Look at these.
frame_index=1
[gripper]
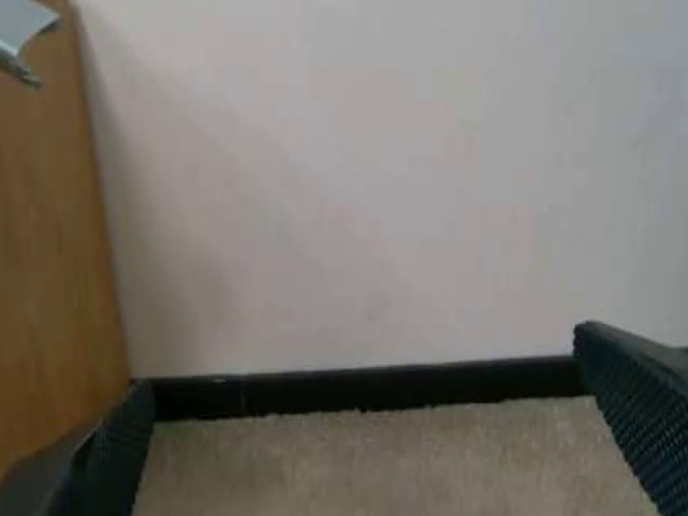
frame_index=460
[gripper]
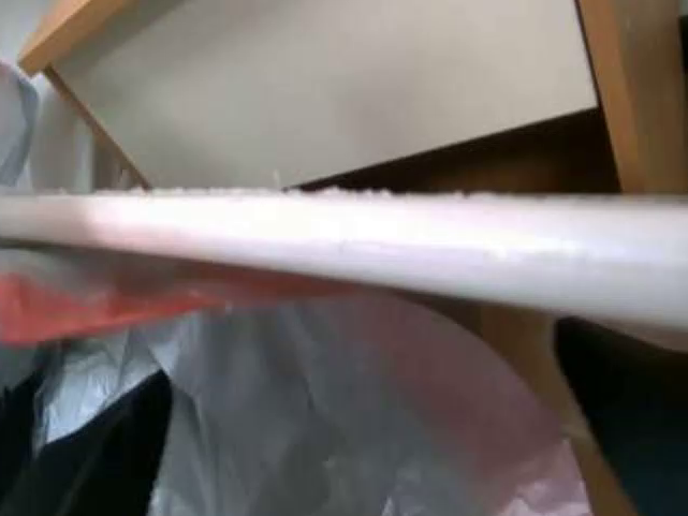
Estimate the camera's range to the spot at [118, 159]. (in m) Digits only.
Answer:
0.448
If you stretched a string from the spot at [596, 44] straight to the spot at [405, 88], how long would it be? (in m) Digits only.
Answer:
0.099
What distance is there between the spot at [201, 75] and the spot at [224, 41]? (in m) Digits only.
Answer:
0.035
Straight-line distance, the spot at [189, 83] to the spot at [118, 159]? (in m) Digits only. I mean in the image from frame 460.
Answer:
0.136
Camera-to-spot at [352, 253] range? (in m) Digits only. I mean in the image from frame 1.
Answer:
0.673
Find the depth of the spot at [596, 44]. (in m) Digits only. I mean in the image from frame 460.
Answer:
0.258
